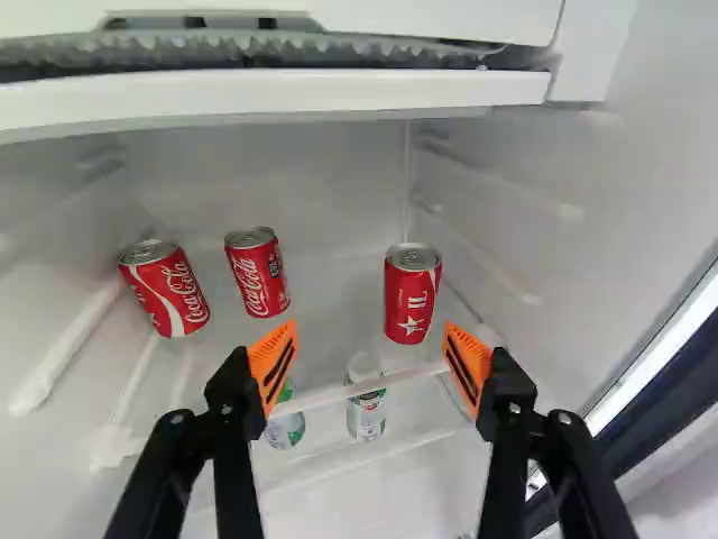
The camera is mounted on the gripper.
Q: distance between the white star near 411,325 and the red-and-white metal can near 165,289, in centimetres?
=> 25.8 cm
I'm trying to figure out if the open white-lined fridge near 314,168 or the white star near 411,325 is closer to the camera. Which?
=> the white star
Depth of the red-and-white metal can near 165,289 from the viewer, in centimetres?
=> 27.5 cm
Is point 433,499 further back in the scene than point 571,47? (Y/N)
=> Y
